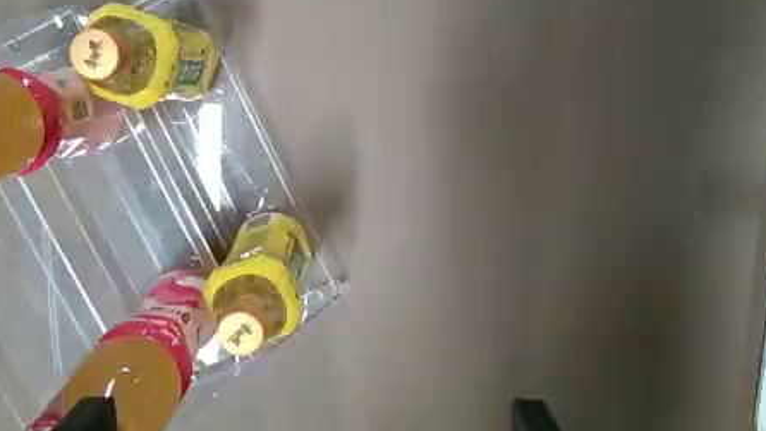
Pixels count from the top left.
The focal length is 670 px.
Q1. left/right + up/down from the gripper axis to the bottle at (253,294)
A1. 6.2 centimetres left / 5.2 centimetres down.

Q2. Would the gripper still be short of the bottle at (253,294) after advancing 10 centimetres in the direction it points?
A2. Yes.

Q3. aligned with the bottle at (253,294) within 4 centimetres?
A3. No.

